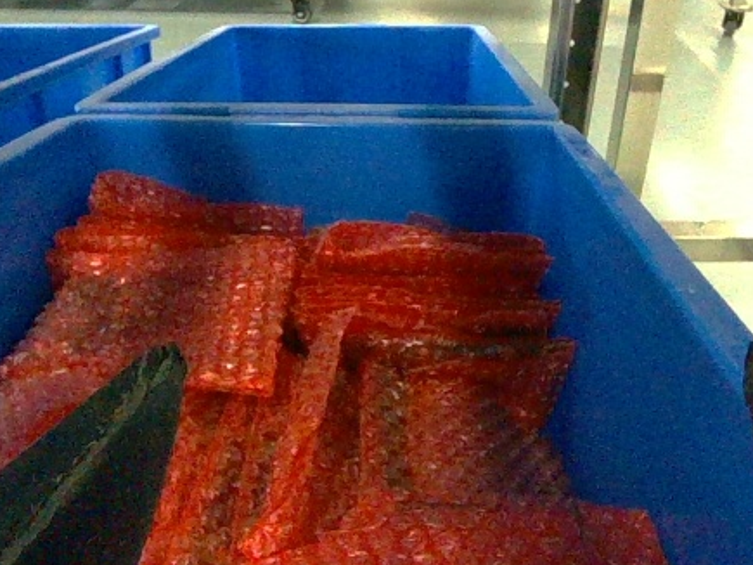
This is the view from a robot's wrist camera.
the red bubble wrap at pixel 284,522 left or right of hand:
Left.
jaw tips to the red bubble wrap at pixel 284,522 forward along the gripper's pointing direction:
78 millimetres.
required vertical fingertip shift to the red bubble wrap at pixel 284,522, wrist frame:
Down 142 millimetres.
